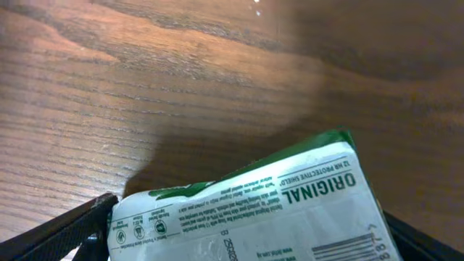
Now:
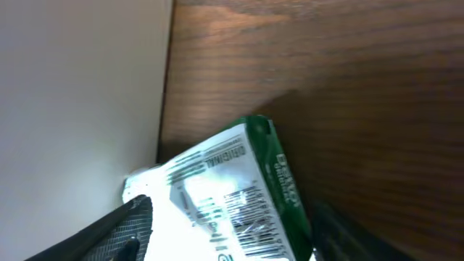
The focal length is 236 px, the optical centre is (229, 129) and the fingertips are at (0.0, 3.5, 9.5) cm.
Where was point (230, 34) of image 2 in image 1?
[56, 58]
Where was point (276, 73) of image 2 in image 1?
[100, 109]
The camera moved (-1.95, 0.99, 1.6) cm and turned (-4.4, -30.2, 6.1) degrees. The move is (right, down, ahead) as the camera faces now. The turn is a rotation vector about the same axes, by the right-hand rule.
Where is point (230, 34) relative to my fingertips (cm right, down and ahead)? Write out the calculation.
Same point in image 1: (56, 58)
Lens distortion: small
Corrected for the turn = (56, 58) rotated by (4.4, 30.2, -6.1) degrees = (196, 63)
Parallax in x = 196 - 230 = -34 px
Pixels from centre = 196 - 229 = -33 px
Depth = (focal length · move right - pixels from centre · move ahead) / parallax = (236 · (-1.95) - (-33) · 1.6) / (-34) = (-460.2 - (-52.8)) / (-34) = -407.4 / (-34) = 12.0 cm
Right of the camera = (x - centre x) · depth / focal length = (230 - 229) · 12.0 / 236 = 0.1 cm
Down from the camera = (y - centre y) · depth / focal length = (34 - 129) · 12.0 / 236 = -4.8 cm
From the fingertips = (right, down, depth) - fingertips = (0.1, -4.8, 12.0) - (0.0, 3.5, 9.5) = (0.1, -8.3, 2.5) cm
Would the fingertips close on that exact spot? no
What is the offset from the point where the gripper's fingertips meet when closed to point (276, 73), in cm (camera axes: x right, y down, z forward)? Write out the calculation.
Same point in image 1: (100, 109)
Lens distortion: small
Corrected for the turn = (100, 109) rotated by (4.4, 30.2, -6.1) degrees = (233, 100)
Parallax in x = 233 - 276 = -43 px
Pixels from centre = 233 - 229 = 4 px
Depth = (focal length · move right - pixels from centre · move ahead) / parallax = (236 · (-1.95) - 4 · 1.6) / (-43) = (-460.2 - 6.4) / (-43) = -466.6 / (-43) = 10.9 cm
Right of the camera = (x - centre x) · depth / focal length = (276 - 229) · 10.9 / 236 = 2.2 cm
Down from the camera = (y - centre y) · depth / focal length = (73 - 129) · 10.9 / 236 = -2.6 cm
From the fingertips = (right, down, depth) - fingertips = (2.2, -2.6, 10.9) - (0.0, 3.5, 9.5) = (2.2, -6.1, 1.4) cm
Would the fingertips close on that exact spot? no
